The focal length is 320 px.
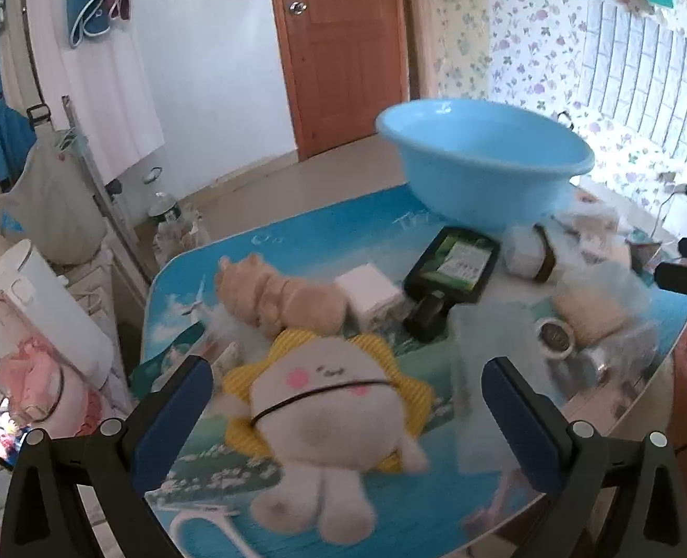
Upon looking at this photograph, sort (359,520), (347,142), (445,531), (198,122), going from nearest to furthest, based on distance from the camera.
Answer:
(359,520)
(445,531)
(198,122)
(347,142)

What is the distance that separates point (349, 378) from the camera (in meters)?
0.150

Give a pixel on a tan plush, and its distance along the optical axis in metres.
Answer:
(272, 293), 0.223 metres

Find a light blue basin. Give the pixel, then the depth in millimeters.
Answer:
(485, 162), 224 millimeters

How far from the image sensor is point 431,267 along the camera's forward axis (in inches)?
9.81

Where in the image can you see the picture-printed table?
(397, 507)

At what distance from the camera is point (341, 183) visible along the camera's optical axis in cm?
150.7

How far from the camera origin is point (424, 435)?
177 millimetres

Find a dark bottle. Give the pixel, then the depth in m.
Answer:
(449, 272), 0.244 m

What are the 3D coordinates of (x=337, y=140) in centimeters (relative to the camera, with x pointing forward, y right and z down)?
(179.1, -3.8, -82.7)

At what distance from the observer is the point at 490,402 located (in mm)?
97

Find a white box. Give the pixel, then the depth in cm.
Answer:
(371, 293), 23.5 cm

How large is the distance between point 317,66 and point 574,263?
1.676m

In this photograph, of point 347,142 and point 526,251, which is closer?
point 526,251

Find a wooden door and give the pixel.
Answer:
(345, 32)

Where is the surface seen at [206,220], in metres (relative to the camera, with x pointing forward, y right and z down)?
(1.402, -0.647, -0.270)

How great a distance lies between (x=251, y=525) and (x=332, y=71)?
1.867 metres

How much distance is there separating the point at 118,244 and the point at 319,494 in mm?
973

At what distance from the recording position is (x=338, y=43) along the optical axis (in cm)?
140.4

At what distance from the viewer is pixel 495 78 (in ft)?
4.553

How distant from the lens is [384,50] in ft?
5.169

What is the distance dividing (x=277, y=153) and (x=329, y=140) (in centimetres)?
33.5

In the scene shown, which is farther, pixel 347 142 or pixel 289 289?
pixel 347 142
